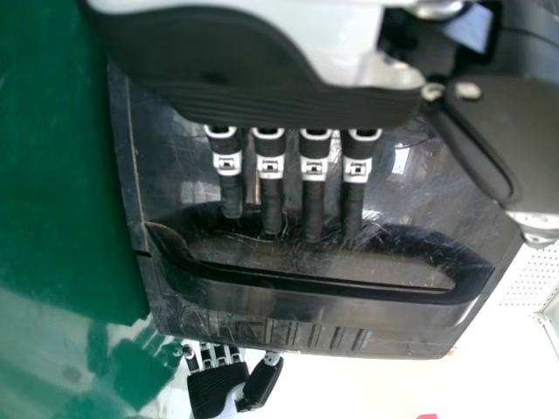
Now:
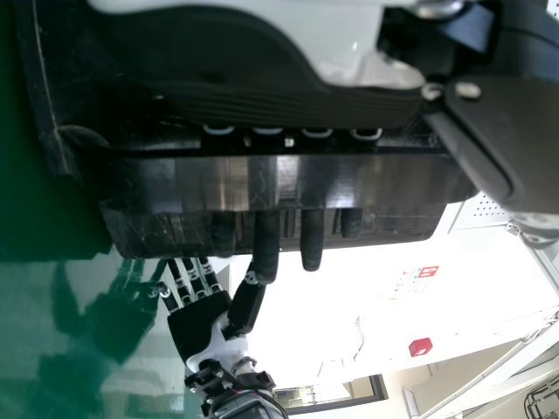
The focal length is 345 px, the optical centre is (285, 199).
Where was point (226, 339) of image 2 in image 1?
[238, 410]
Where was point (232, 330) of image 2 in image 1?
[245, 404]
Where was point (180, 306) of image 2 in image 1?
[200, 369]
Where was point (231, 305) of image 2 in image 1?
[247, 379]
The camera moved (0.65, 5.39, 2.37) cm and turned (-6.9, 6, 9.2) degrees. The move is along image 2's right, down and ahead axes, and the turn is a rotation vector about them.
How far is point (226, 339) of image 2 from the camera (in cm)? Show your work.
Match in image 1: (238, 410)
Lens distortion: too large to triangulate
Depth ≈ 30.1 cm
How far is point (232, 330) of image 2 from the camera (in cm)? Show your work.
Match in image 1: (245, 404)
Lens distortion: too large to triangulate
Depth ≈ 30.8 cm
